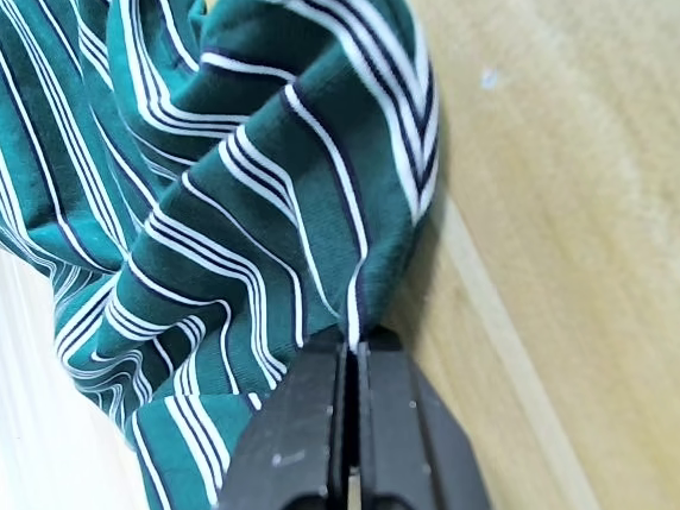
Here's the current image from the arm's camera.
(1) How far does pixel column 485, row 76 lie from the point of view of this shot? (Unit: centimetres)
Solution: 8.3
(2) Please report the distance between the lens and pixel column 434, row 335. (Unit: centimetres)
Solution: 9.6
(3) Tell me the distance from the viewpoint to pixel column 470, row 124. (Unit: centimetres)
Solution: 8.5
(4) Quick one: depth of pixel column 623, row 215? (Unit: centimetres)
Solution: 7.2
(5) Give me the depth of the striped T-shirt at column 260, row 219. (Unit: centimetres)
Solution: 10.2
(6) Please report the distance between the lens and pixel column 58, row 75. (Unit: centimetres)
Solution: 17.4
(7) What's the depth to pixel column 359, row 100? (Unit: centimetres)
Solution: 8.0
